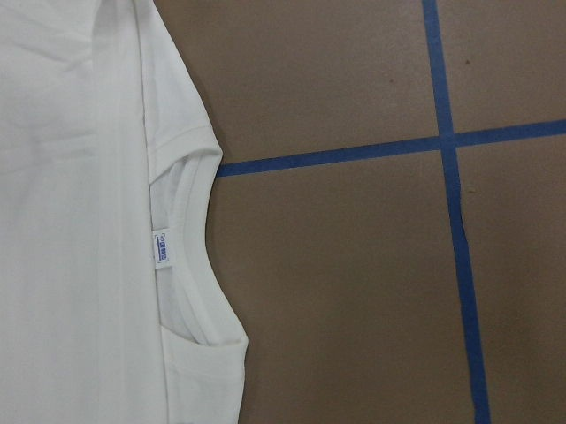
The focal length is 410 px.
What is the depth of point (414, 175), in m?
0.29
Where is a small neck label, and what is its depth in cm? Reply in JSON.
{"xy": [162, 238], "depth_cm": 31.6}
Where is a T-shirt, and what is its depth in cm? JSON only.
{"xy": [122, 331], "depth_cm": 31.3}
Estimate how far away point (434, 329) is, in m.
0.28
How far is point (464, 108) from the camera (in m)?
0.29
